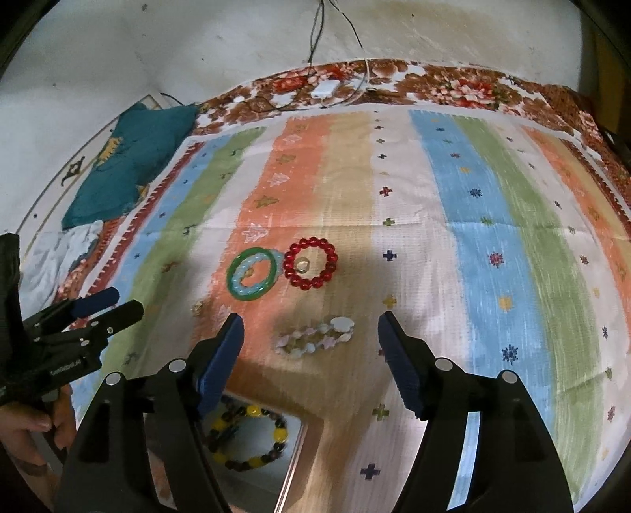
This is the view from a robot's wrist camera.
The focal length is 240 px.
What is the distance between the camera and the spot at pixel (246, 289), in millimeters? 292 mm.
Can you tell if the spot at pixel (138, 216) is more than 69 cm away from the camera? No.
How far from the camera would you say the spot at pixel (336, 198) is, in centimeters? 36 cm.
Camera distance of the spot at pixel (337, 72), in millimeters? 697 mm.
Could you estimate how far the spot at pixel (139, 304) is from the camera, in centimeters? 16 cm.
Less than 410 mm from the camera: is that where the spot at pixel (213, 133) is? No.
